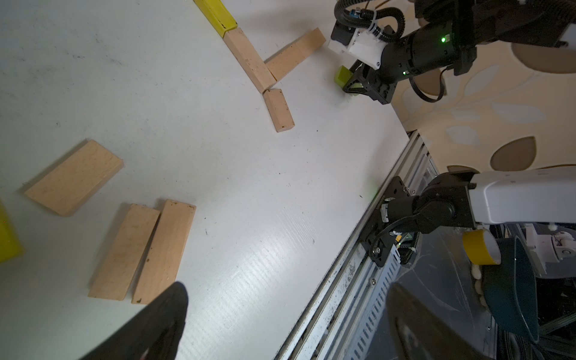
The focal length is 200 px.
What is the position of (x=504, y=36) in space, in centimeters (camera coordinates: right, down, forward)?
(25.0, -15.4, 23.0)

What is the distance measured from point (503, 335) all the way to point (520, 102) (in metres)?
0.620

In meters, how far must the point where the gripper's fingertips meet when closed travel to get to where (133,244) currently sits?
0.161

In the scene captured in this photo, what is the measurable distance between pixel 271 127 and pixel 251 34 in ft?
0.490

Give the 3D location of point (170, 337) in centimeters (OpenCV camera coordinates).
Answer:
(-4.8, 6.1, 8.3)

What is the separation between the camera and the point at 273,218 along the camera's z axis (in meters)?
0.273

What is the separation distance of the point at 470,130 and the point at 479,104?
2.37 inches

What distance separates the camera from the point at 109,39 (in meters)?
0.213

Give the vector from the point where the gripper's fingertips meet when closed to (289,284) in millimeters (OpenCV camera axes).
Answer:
(4, 80, 170)

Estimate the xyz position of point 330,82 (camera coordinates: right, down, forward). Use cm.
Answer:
(8.8, -18.3, 40.6)

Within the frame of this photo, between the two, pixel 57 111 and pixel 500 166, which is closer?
pixel 57 111

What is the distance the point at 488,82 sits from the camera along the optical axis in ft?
1.440

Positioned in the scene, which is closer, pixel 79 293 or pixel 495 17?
pixel 79 293

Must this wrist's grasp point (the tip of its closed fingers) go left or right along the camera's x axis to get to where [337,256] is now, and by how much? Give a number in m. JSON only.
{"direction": "right", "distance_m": 0.081}

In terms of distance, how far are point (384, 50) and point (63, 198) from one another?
1.428ft

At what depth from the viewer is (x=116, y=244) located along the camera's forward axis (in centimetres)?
17.3

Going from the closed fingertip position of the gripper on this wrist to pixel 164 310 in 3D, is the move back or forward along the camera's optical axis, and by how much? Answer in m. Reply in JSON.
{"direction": "back", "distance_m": 0.017}

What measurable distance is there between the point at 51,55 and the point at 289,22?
339mm

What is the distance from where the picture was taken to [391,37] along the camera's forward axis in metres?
0.320

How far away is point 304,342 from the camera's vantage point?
0.258 metres

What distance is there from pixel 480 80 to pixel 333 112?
0.355m

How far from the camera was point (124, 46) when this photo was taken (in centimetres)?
22.0

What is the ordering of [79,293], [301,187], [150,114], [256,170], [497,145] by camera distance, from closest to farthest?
[79,293], [150,114], [256,170], [301,187], [497,145]

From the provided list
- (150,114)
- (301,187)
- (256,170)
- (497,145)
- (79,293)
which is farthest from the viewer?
(497,145)

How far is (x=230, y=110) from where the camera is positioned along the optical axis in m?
0.273

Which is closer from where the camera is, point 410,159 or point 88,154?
point 88,154

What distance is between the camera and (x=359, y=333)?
0.998 feet
